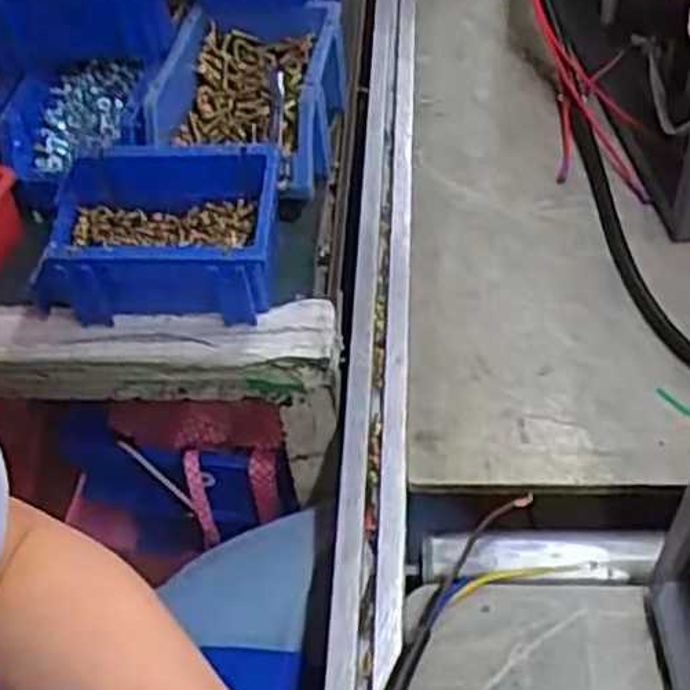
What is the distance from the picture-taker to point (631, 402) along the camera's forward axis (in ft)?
1.96

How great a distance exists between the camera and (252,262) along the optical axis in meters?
0.58

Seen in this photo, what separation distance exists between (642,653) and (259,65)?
0.51m

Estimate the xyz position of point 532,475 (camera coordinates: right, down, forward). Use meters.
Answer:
(0.114, 0.079, 0.578)

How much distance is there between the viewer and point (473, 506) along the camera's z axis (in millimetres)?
582

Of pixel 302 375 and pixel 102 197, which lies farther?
pixel 102 197

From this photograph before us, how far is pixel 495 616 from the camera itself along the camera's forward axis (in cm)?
52.3

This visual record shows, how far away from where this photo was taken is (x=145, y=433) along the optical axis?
845 mm

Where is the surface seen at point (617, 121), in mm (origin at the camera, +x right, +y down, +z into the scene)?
(219, -179, 755)

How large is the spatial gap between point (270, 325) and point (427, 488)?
0.488 ft

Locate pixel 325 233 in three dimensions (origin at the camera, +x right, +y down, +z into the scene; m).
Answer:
(-0.014, -0.082, 0.698)

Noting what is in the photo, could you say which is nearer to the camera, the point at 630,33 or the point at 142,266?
the point at 142,266

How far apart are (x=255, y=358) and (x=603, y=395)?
223 millimetres

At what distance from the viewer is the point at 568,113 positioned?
0.78 meters

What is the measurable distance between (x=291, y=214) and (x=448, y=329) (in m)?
0.15

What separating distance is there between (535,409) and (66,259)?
305mm

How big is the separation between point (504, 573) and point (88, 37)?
1.574ft

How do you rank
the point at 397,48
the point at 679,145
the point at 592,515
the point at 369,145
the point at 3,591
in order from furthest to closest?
the point at 397,48
the point at 369,145
the point at 679,145
the point at 592,515
the point at 3,591

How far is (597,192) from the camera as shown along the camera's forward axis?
73.2cm

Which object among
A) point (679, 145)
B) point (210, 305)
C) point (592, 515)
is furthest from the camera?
point (679, 145)

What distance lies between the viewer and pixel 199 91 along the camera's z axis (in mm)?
744

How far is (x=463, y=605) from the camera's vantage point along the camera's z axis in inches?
20.71

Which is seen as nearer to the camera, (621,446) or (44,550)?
(44,550)
